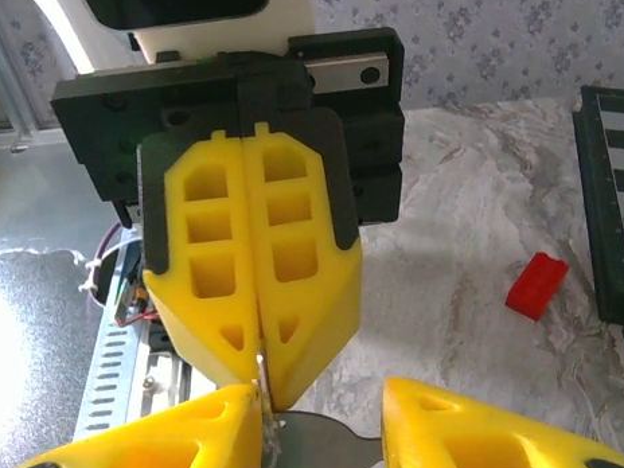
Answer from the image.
Question: Let me know whether the red block at x=535, y=285 is farther from the camera than 30 in.
[A] Yes [B] No
Answer: B

Question: Let me know whether point x=110, y=331 is farther from the camera than 40 in.
[A] Yes [B] No
Answer: B

Question: Let me know whether point x=379, y=275 is farther from the camera than 10 in.
[A] Yes [B] No
Answer: A

Question: Let me know whether point x=55, y=390 is farther from the camera than 30 in.
[A] No [B] Yes
Answer: A

